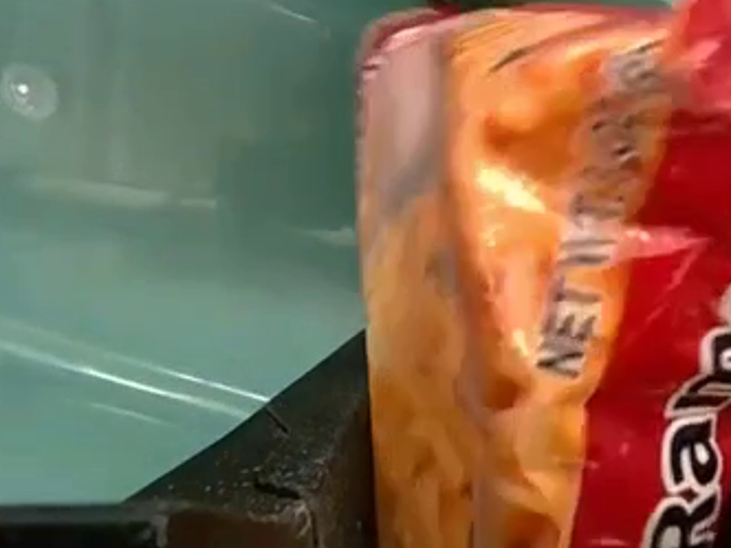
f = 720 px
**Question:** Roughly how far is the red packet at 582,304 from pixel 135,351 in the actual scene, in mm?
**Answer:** 177 millimetres.

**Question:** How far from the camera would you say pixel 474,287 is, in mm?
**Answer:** 66 millimetres.

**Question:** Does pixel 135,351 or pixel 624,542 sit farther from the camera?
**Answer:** Pixel 135,351.

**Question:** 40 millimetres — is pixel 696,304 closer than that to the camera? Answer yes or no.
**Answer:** No.

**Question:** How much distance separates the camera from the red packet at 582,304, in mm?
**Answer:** 64 millimetres.

